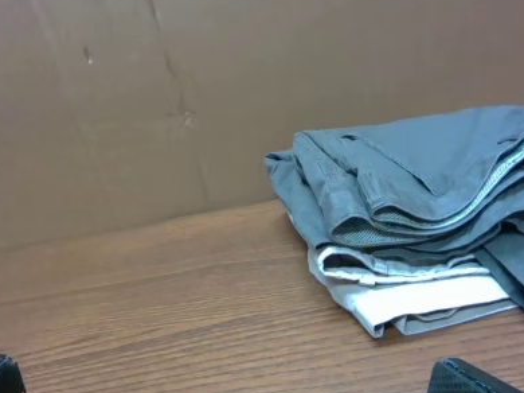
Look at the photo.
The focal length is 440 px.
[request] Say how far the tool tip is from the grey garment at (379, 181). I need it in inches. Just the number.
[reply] 12.3
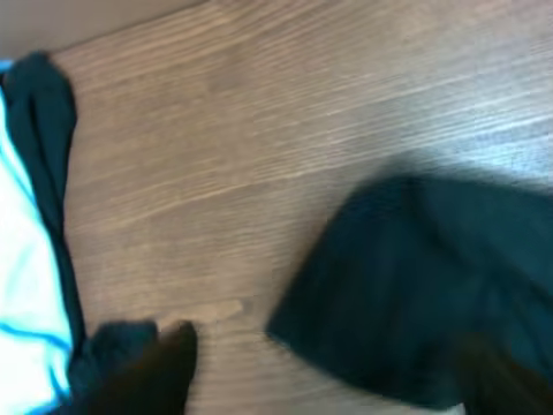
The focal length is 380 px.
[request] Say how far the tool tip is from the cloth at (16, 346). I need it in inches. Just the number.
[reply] 13.4
